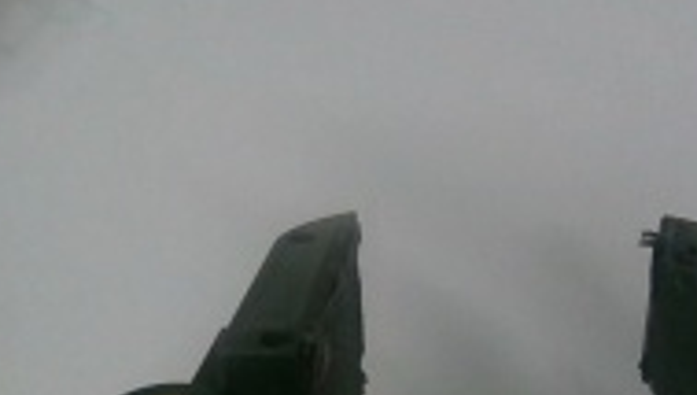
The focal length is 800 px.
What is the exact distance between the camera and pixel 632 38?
18.9 cm

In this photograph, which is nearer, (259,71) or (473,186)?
(473,186)

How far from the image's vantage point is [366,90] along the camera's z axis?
0.195 meters

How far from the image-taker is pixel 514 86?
18.7 centimetres

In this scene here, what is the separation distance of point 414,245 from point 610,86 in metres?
0.060

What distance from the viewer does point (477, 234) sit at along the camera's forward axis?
16.7cm

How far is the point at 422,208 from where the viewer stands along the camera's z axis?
17.3 cm

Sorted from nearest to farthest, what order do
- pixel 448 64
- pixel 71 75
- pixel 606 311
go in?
1. pixel 606 311
2. pixel 448 64
3. pixel 71 75

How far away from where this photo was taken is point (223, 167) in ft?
0.620

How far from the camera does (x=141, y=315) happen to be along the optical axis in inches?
6.72

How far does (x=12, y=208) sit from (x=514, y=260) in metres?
0.116

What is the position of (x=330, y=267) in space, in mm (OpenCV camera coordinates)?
(-2, 8, 91)

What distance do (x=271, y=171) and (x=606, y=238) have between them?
2.99 inches

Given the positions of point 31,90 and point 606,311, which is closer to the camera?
point 606,311

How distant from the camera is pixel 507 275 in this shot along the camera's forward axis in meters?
0.160

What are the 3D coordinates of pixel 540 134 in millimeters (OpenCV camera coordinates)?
(43, -14, 178)

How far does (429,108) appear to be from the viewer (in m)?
0.188

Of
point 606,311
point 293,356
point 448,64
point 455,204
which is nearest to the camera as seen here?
point 293,356

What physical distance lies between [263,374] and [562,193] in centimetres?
11.0

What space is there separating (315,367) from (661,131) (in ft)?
0.409

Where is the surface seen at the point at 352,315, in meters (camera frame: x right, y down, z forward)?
(0.001, 0.014, 0.096)

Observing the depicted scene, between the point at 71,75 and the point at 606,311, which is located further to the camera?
the point at 71,75

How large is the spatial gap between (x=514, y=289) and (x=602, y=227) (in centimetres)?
2.3
